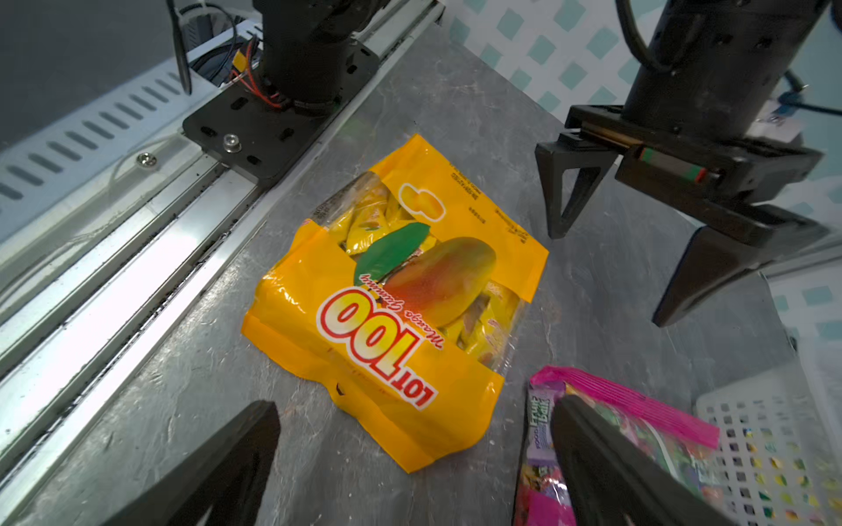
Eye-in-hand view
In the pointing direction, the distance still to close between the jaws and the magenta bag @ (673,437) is 0.097 metres.
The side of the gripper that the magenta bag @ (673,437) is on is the right.
